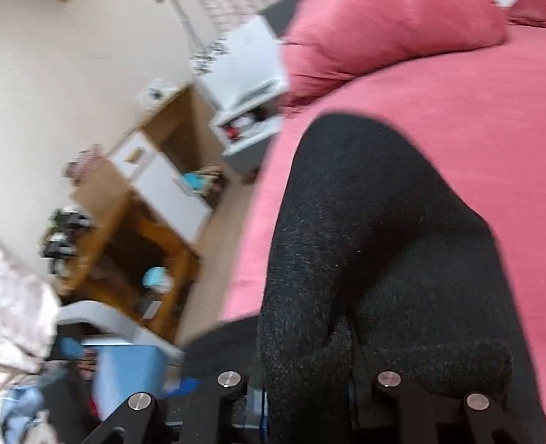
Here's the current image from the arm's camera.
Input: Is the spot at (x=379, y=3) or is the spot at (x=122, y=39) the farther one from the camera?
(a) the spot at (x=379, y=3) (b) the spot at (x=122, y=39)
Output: b
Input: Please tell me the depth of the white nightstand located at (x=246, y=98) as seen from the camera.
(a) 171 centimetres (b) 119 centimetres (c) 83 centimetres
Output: a
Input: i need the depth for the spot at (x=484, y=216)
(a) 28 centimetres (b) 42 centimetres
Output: a
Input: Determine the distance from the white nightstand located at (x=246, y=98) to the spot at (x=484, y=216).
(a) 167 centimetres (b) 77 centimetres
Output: a
